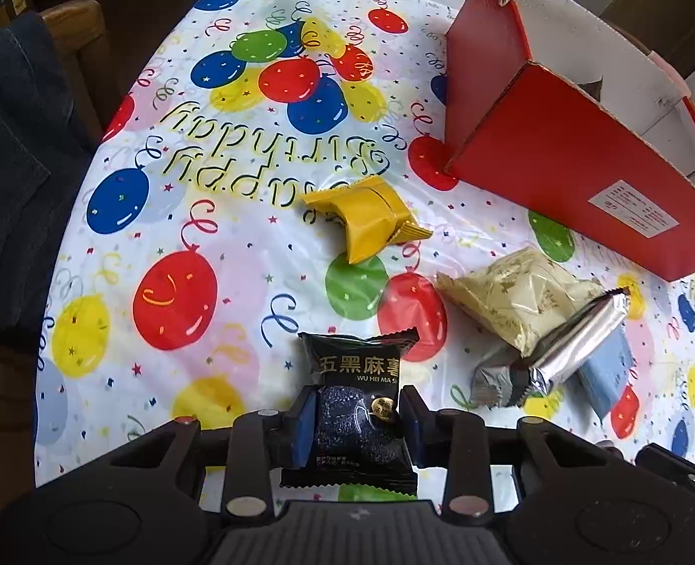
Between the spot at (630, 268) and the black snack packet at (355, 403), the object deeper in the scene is the spot at (630, 268).
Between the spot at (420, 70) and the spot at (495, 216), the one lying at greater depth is the spot at (420, 70).
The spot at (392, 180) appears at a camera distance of 235mm.
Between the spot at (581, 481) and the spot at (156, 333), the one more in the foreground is the spot at (581, 481).
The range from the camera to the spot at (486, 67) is 204mm.
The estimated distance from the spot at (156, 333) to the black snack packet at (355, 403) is 105mm.
